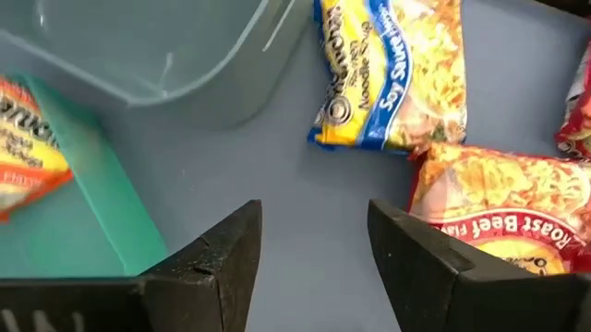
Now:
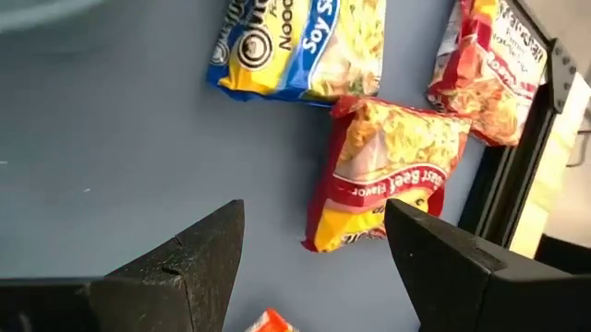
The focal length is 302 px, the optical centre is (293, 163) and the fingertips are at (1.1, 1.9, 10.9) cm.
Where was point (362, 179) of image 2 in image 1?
[434, 217]
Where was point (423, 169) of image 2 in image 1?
[523, 215]
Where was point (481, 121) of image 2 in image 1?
out of view
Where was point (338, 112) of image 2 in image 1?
[412, 156]
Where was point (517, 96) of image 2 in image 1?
out of view
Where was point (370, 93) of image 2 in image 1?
[456, 140]
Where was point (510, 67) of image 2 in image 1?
out of view
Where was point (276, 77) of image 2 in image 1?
[356, 130]
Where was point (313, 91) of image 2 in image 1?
[391, 141]
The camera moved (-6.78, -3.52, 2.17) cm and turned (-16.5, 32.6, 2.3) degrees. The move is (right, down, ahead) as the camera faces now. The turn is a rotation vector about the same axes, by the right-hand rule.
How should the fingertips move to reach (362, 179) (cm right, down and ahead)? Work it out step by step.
Same point in image 1: (434, 217)
Lens distortion: small
Corrected for the turn = (434, 217) rotated by (16.5, -32.6, -2.3) degrees = (252, 124)
Shift in x = 252 - 362 = -110 px
Pixels from centre = 252 - 293 = -41 px
Depth = (focal length * move right - pixels from centre * move ahead) / shift = (302 * (-6.78) - (-41) * 2.17) / (-110) = (-2047.56 - (-88.97)) / (-110) = -1958.59 / (-110) = 17.8 cm
Right of the camera = (x - centre x) * depth / focal length = (362 - 293) * 17.8 / 302 = 4.1 cm
Down from the camera = (y - centre y) * depth / focal length = (179 - 163) * 17.8 / 302 = 0.9 cm
Offset = (right, down, depth) - fingertips = (4.1, 0.9, 17.8) - (1.1, 1.9, 10.9) = (3.0, -1.0, 6.9) cm
Between the fingers? no
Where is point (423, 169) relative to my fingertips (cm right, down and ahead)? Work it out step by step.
Same point in image 1: (523, 215)
Lens distortion: small
Corrected for the turn = (523, 215) rotated by (16.5, -32.6, -2.3) degrees = (317, 119)
Shift in x = 317 - 423 = -106 px
Pixels from centre = 317 - 293 = 24 px
Depth = (focal length * move right - pixels from centre * move ahead) / shift = (302 * (-6.78) - 24 * 2.17) / (-106) = (-2047.56 - 52.08) / (-106) = -2099.64 / (-106) = 19.8 cm
Right of the camera = (x - centre x) * depth / focal length = (423 - 293) * 19.8 / 302 = 8.5 cm
Down from the camera = (y - centre y) * depth / focal length = (169 - 163) * 19.8 / 302 = 0.4 cm
Offset = (right, down, depth) - fingertips = (8.5, 0.4, 19.8) - (1.1, 1.9, 10.9) = (7.4, -1.5, 8.9) cm
Between the fingers? no
